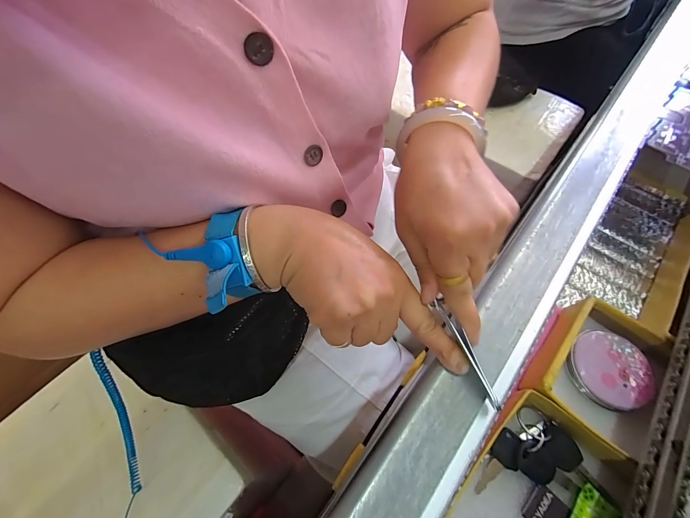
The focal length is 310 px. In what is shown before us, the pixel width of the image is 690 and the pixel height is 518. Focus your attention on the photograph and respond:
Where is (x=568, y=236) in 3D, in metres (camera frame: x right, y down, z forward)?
(0.186, -0.019, 0.260)

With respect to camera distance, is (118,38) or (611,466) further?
(611,466)

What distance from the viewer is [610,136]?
1.085 ft

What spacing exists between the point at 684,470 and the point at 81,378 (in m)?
0.600

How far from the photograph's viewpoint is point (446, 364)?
202 millimetres

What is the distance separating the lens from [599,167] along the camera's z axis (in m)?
0.305

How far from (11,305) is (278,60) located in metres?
0.218

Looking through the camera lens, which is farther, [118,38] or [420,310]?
[420,310]

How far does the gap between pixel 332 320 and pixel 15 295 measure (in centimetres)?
19.8

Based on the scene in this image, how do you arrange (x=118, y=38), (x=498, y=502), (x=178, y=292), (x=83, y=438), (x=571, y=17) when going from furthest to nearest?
(x=571, y=17)
(x=83, y=438)
(x=498, y=502)
(x=178, y=292)
(x=118, y=38)

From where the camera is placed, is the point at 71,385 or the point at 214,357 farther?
the point at 71,385

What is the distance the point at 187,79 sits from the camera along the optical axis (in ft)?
0.500

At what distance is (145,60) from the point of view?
140 millimetres

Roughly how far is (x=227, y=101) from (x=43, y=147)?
87 mm

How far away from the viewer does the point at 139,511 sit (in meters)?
0.332

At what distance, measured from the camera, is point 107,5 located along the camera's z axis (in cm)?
12.8

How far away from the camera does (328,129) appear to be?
0.697ft

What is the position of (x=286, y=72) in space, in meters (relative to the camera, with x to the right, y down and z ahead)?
(-0.032, -0.104, 0.175)

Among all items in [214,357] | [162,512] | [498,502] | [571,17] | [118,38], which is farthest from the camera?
[571,17]

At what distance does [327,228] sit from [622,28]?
123.2 centimetres

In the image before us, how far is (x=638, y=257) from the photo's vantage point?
37.6 centimetres

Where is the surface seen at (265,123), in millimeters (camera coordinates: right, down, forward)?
(-48, -81, 188)

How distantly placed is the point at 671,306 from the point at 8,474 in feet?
2.499
